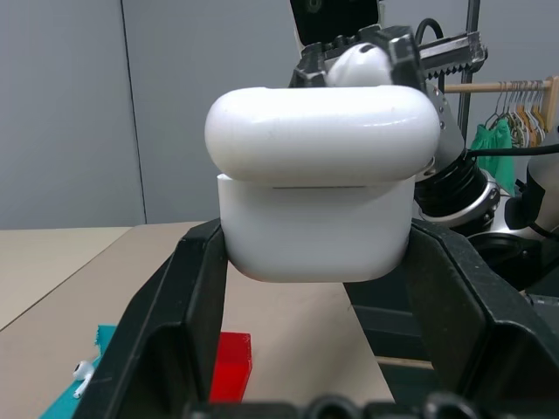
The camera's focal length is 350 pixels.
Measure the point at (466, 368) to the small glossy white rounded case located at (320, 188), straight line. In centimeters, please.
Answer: 4.7cm
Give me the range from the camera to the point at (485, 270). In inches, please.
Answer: 2.6in
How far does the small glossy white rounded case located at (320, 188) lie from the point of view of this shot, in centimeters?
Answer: 8.3cm
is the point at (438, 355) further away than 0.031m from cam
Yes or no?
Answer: Yes
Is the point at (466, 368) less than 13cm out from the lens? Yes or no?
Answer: Yes
